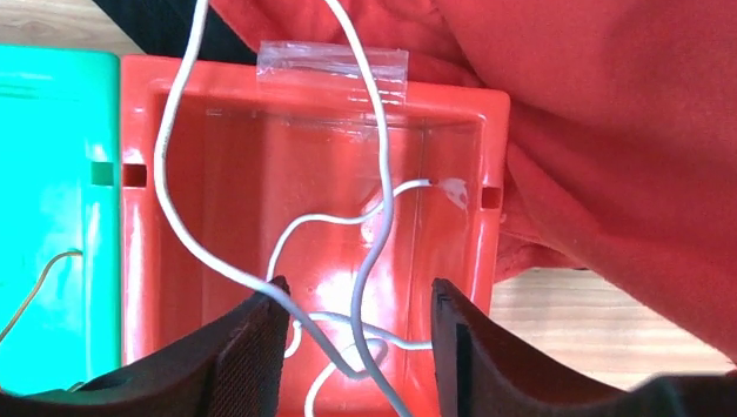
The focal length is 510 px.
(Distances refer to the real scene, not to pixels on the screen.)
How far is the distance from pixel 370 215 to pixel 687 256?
14.1cm

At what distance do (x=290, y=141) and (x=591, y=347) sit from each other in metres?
0.191

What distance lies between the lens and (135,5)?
21.4cm

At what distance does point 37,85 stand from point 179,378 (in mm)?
116

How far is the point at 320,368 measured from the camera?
0.242m

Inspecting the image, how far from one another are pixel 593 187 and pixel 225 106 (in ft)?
0.378

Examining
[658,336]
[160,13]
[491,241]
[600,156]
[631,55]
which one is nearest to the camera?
[631,55]

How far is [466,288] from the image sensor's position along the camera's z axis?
0.565 ft

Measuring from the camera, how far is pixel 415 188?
0.781 feet

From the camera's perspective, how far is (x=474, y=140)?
0.550 ft

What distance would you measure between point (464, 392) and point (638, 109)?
3.38 inches

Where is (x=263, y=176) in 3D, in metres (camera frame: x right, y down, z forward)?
(-0.047, -0.014, 0.229)

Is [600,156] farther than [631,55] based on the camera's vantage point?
Yes

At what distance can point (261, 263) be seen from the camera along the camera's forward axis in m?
0.234

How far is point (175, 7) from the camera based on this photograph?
0.213 meters

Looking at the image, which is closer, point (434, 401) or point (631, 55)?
point (631, 55)

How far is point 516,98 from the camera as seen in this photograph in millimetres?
168

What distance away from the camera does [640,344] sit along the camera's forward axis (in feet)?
0.886

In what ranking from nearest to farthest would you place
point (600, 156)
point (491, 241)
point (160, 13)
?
point (600, 156)
point (491, 241)
point (160, 13)

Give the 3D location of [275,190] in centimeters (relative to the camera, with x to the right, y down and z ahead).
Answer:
(-4.2, -0.8, 23.1)

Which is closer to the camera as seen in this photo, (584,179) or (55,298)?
(584,179)

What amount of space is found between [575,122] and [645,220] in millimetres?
37

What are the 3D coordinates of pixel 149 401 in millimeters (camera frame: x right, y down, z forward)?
(-26, 23, 60)
